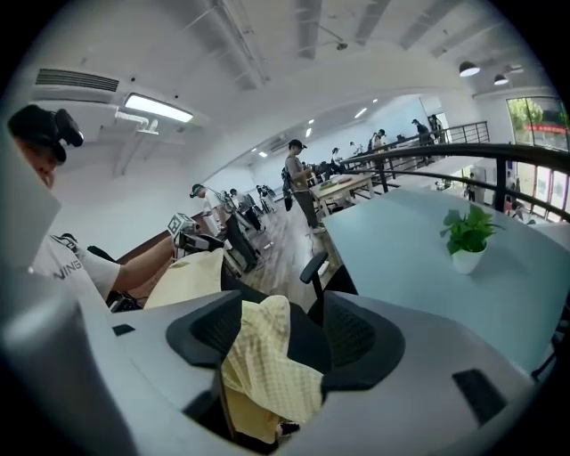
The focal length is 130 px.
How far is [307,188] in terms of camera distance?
2.299m

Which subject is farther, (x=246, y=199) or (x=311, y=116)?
(x=246, y=199)

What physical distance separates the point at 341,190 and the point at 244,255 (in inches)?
73.67

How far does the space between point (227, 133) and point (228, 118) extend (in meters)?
0.368

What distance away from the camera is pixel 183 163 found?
115.94 inches

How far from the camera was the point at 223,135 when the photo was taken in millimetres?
2684

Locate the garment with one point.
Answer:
[259,365]

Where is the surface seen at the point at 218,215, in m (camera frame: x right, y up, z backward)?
(-1.033, 0.153, -1.957)

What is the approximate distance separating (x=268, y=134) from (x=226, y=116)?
1144mm

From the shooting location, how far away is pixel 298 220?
11.881 ft

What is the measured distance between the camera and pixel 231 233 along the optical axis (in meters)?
2.101

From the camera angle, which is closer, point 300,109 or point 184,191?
point 300,109

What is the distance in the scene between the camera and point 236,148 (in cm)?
280.4

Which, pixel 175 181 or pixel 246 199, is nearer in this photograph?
pixel 175 181

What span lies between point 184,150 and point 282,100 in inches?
109.61

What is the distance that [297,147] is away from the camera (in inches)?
87.53

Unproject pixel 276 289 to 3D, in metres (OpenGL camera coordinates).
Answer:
(-0.117, -0.874, -1.699)

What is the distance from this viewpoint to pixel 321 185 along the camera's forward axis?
239.1 cm
